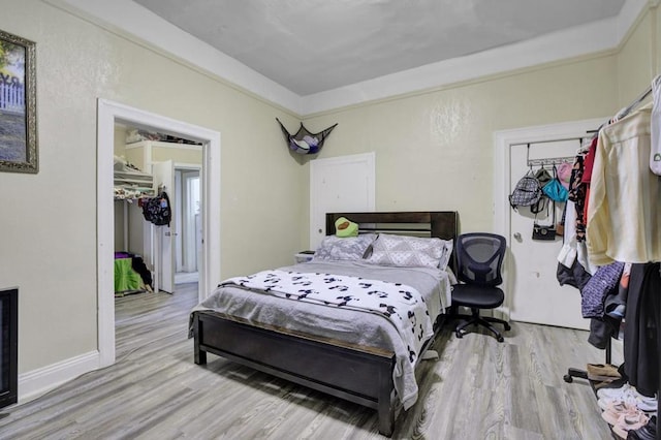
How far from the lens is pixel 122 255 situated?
192 inches

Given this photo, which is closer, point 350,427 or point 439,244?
point 350,427

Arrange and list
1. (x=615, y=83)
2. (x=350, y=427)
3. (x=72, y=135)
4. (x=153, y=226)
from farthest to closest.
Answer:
(x=153, y=226) → (x=615, y=83) → (x=72, y=135) → (x=350, y=427)

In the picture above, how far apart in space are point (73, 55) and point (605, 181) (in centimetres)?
336

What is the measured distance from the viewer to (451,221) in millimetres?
3639

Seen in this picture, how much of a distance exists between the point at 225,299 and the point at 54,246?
1245mm

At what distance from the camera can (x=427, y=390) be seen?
2.15 metres

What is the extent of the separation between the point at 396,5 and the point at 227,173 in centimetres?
237

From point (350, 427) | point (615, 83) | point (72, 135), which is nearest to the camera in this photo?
point (350, 427)

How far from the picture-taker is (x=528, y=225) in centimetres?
338

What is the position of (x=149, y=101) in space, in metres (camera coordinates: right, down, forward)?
(-1.63, -1.06, 2.82)

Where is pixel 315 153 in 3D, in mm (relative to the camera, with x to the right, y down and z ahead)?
(-224, -996, 4695)

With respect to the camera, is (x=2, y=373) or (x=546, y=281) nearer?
(x=2, y=373)

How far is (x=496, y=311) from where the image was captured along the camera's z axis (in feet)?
11.6

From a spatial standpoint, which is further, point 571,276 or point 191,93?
point 191,93

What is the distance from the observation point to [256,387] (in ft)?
7.27

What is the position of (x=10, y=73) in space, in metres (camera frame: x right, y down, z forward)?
(-2.07, -0.95, 2.03)

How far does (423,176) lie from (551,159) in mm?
1307

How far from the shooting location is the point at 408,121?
157 inches

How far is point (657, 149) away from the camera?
42.0 inches

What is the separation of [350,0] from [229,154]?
6.55 feet

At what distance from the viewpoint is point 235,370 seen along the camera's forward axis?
2.45 m

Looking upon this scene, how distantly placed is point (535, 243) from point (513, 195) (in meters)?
0.56
